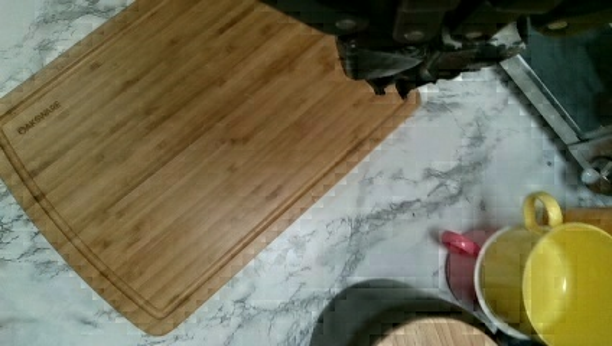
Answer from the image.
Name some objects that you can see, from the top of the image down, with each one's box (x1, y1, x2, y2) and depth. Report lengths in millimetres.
wooden cutting board: [0, 0, 419, 334]; 474 mm
yellow mug: [475, 192, 612, 346]; 433 mm
pink mug: [440, 229, 497, 310]; 458 mm

